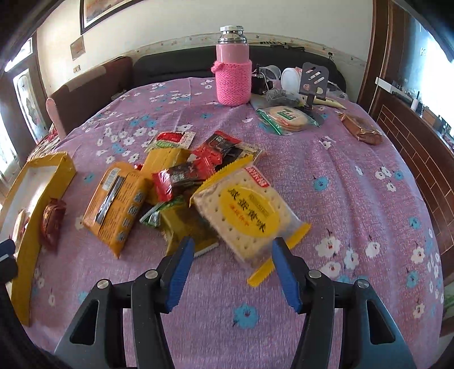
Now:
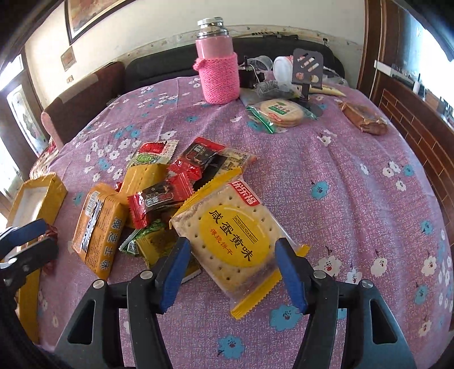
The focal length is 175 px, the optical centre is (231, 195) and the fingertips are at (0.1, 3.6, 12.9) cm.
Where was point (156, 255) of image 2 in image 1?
[181, 225]
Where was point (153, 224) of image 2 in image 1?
[176, 198]
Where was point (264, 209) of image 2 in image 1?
[274, 191]
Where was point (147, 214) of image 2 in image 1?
[172, 189]
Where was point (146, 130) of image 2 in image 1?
[162, 122]
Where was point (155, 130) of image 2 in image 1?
[172, 122]
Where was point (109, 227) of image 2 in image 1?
[131, 199]
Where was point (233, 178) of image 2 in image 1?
[247, 164]
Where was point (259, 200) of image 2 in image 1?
[269, 183]
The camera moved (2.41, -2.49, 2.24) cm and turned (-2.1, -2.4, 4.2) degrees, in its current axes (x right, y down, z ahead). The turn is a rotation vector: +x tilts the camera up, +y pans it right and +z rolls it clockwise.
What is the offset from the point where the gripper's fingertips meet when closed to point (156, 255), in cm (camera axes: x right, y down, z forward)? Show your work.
Match in image 1: (181, 225)
Lens distortion: too large to triangulate
Estimated depth ≈ 12.3 cm
Right of the camera ≈ -5.9 cm
Down from the camera ≈ 4.7 cm
Offset = (right, down, depth) - fingertips = (-5.9, 4.7, 12.3) - (0.1, 3.6, 12.9) = (-6.0, 1.1, -0.6) cm
Between the fingers? no
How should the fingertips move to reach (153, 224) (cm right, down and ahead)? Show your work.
Match in image 1: (176, 198)
Lens distortion: too large to triangulate
Estimated depth ≈ 14.3 cm
Right of the camera ≈ -7.0 cm
Down from the camera ≈ 2.6 cm
Offset = (right, down, depth) - fingertips = (-7.0, 2.6, 14.3) - (0.1, 3.6, 12.9) = (-7.1, -1.0, 1.4) cm
Between the fingers? no
